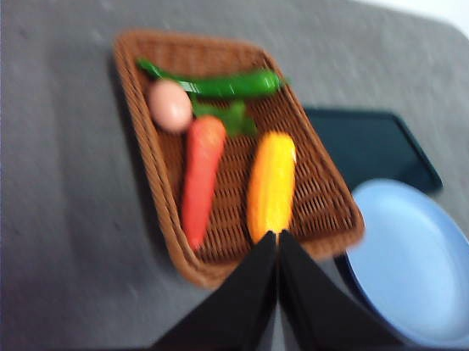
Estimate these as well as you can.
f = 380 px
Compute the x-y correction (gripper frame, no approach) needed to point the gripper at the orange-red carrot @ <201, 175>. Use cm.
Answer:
You'd move 7.4cm to the left and 8.1cm down.
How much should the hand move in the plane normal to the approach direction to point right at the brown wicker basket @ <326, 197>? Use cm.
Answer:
It's 5.1cm to the right and 12.3cm down.
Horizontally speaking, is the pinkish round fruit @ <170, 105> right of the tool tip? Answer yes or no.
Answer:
no
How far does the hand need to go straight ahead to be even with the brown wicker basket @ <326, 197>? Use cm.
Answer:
About 26.1cm, forward only.
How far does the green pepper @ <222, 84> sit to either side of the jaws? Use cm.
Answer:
Something like 6.6cm to the left.
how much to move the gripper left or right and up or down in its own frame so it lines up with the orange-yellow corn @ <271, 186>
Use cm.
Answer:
Shift 0.7cm to the left and 9.7cm down.
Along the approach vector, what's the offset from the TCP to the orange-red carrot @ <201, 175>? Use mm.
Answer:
That'd be 228mm.
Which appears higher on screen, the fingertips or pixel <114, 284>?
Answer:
The fingertips are higher in the image.
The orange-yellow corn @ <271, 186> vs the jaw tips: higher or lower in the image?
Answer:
The orange-yellow corn @ <271, 186> is higher in the image.
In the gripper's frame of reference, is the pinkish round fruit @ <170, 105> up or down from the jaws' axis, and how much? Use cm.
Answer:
It's 2.6cm down.
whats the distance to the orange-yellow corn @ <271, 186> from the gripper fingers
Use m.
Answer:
About 0.255m.
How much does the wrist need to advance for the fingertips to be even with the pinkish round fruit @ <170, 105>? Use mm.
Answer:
Roughly 278mm ahead of the tips.
